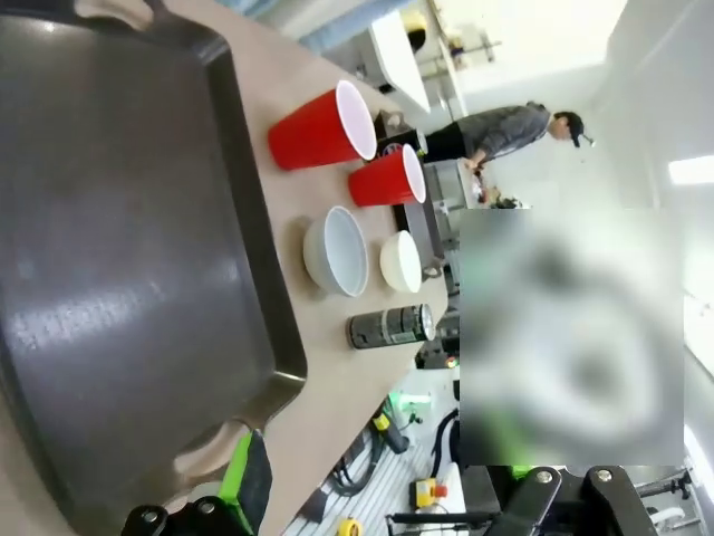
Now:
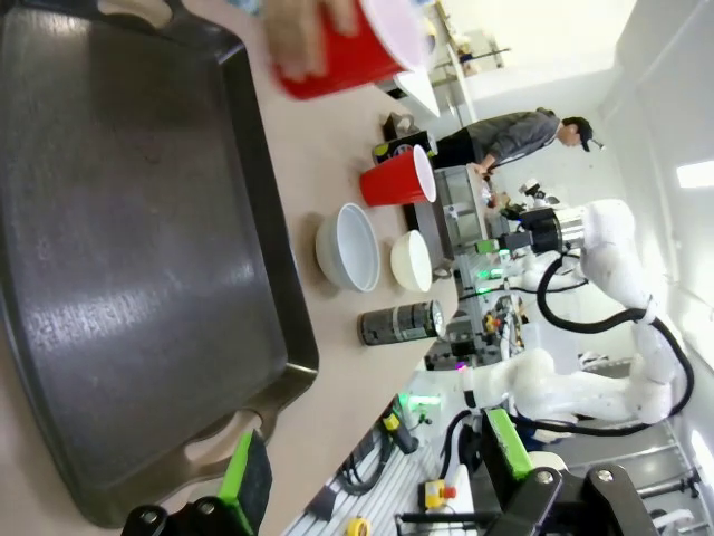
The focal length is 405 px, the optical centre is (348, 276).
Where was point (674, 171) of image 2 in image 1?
[666, 167]
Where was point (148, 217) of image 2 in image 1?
[131, 228]
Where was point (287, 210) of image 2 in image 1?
[273, 216]
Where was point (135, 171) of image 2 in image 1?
[117, 181]
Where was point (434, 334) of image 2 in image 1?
[423, 337]
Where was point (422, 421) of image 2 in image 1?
[412, 420]
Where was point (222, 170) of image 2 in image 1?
[207, 176]
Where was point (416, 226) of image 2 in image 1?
[406, 226]
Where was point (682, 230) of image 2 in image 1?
[675, 227]
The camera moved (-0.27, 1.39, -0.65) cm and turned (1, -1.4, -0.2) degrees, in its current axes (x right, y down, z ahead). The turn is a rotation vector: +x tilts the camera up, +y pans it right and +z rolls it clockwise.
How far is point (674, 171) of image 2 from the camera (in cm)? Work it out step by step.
Match in image 1: (666, 167)
Lens distortion: too large to triangulate
Depth by eye ≈ 272.0 cm
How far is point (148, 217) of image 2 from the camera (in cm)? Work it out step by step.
Match in image 1: (131, 228)
Lens distortion: too large to triangulate
Depth by eye ≈ 29.5 cm
